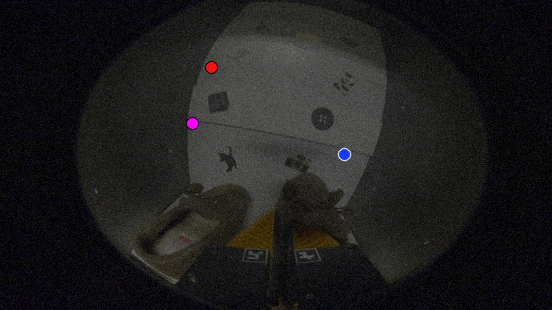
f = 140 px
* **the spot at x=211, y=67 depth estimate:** 6 inches
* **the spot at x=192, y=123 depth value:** 8 inches
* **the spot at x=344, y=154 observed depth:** 8 inches
